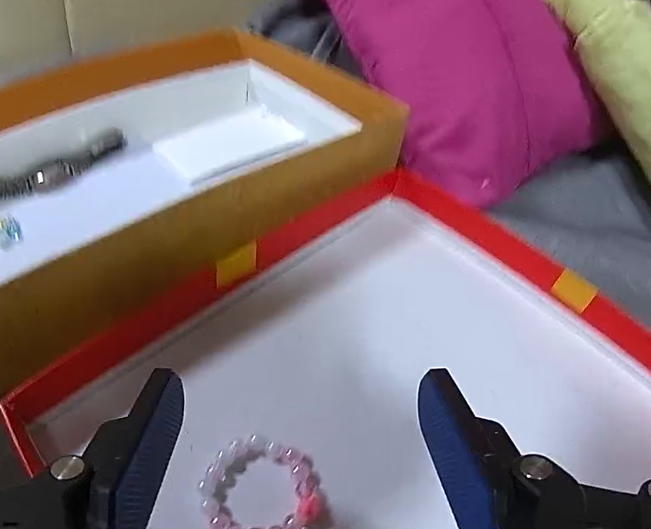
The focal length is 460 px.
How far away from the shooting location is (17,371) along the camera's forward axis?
170mm

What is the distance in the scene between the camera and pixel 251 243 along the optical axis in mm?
242

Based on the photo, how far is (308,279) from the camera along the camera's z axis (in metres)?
0.250

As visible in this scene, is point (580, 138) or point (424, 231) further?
point (580, 138)

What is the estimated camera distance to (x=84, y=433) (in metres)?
0.166

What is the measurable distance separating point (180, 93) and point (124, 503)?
317 millimetres

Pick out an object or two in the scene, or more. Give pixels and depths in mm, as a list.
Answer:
- red tray (562, 285): 251 mm

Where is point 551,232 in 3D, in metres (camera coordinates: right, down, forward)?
(0.165, -0.023, 0.309)

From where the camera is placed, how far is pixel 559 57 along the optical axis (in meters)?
0.354

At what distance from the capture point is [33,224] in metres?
0.241

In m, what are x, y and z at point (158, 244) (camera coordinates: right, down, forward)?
(-0.074, -0.009, 0.197)

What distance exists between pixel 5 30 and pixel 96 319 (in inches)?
10.94

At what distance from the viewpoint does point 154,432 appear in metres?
0.089

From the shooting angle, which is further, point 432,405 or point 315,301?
point 315,301

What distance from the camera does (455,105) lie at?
318 mm

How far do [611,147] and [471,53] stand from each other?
210mm

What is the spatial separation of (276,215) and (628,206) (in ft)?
1.167

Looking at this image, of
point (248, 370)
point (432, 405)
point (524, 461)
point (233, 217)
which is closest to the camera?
point (524, 461)
